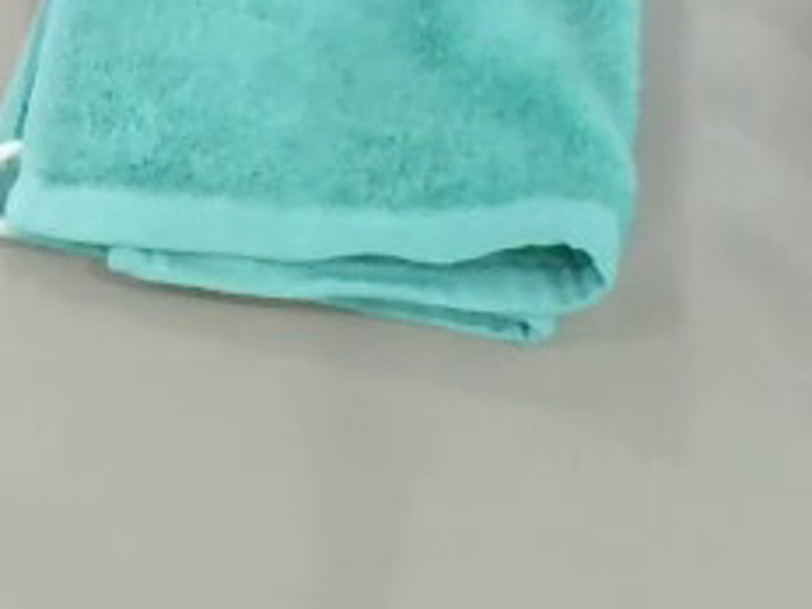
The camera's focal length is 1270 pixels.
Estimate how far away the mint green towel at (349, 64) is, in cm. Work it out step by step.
True size ~ 19.5 cm
Edge pixels: (36, 14), (634, 111)
Size in the image = sqrt((634 - 36)**2 + (111 - 14)**2) = 606 px
Depth = focal length * true size / size in the image = 1270 * 19.5 / 606 = 40.9 cm
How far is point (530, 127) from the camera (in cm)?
38.6
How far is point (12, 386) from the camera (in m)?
0.371
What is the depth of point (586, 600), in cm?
36.9
